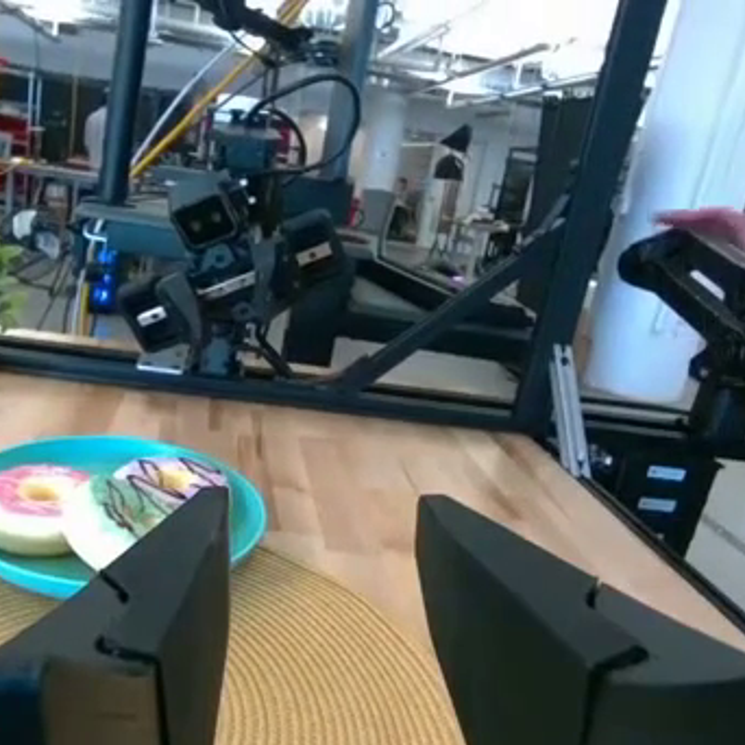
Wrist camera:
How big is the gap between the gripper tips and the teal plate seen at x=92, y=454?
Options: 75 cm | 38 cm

38 cm

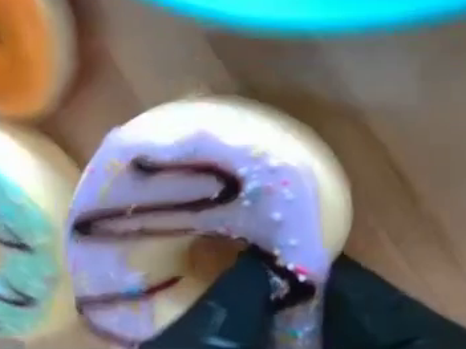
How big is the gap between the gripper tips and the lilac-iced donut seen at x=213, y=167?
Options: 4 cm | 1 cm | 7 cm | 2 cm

4 cm

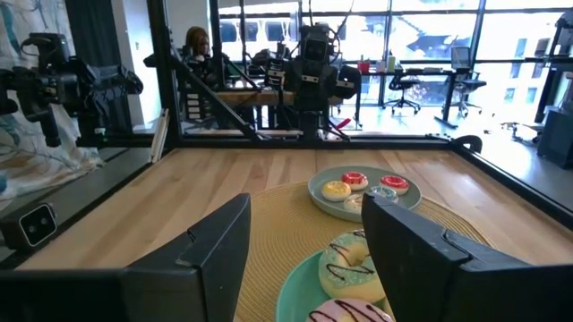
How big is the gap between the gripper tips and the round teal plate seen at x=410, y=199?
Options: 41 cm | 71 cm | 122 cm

41 cm

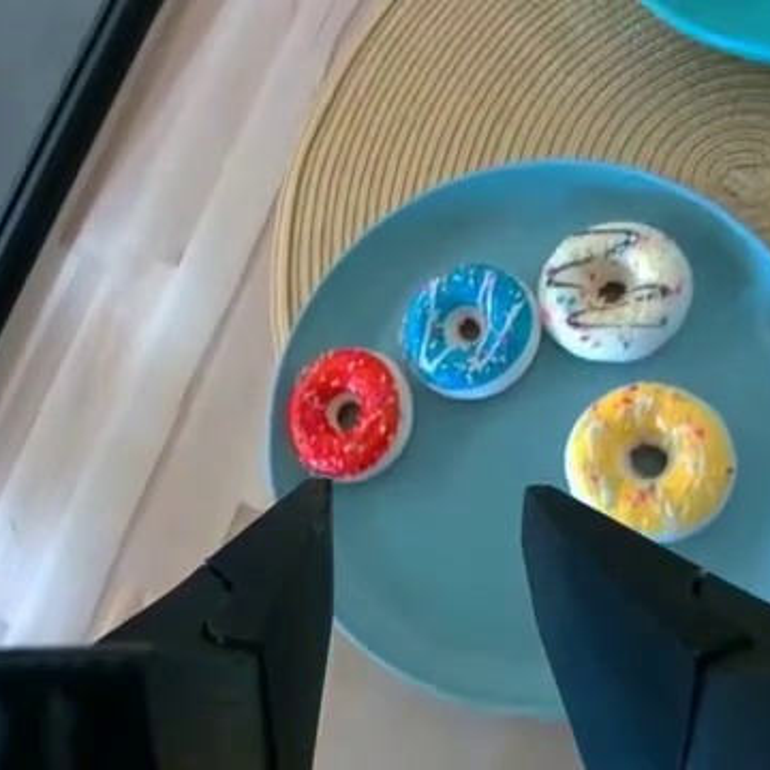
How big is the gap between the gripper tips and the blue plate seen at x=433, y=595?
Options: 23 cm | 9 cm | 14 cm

14 cm

